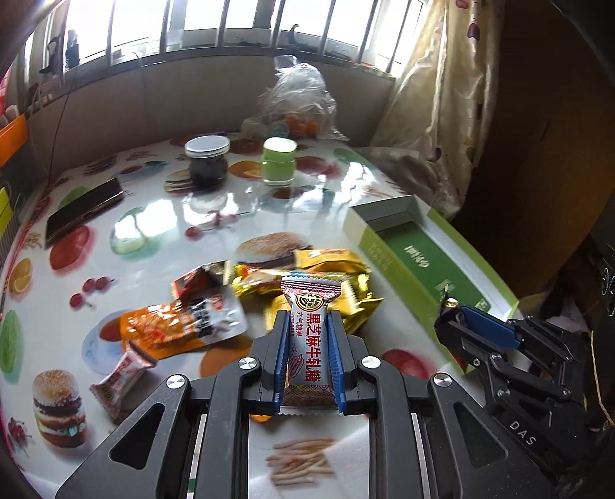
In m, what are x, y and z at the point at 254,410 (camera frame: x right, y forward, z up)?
(-0.017, 0.066, -0.051)

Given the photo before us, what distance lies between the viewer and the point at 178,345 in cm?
17.2

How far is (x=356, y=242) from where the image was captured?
29.7 centimetres

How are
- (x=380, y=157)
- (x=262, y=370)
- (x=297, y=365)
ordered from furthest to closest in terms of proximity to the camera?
(x=380, y=157) > (x=297, y=365) > (x=262, y=370)

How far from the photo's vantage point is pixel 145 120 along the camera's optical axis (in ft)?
1.280

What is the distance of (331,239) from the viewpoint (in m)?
0.297

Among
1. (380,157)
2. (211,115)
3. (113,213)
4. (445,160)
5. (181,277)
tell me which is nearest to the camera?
(181,277)

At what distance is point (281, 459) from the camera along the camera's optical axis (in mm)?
132

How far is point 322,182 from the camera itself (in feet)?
1.272

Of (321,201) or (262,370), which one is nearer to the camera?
(262,370)

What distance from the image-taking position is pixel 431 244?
1.066 feet

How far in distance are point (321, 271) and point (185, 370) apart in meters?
0.162

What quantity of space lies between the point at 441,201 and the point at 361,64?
50.6cm

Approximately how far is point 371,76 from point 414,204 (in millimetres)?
542

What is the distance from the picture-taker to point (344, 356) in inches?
3.28

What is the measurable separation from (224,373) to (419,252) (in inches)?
11.98

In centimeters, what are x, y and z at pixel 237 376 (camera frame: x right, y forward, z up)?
(-2.3, 7.1, -4.0)

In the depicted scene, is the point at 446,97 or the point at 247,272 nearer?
the point at 247,272

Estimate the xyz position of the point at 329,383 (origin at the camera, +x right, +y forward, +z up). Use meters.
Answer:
(0.011, 0.099, -0.059)

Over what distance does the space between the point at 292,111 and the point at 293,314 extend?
0.475 m

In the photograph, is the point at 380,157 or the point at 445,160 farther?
the point at 380,157

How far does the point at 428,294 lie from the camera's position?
0.213 m

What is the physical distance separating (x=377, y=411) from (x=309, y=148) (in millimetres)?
512
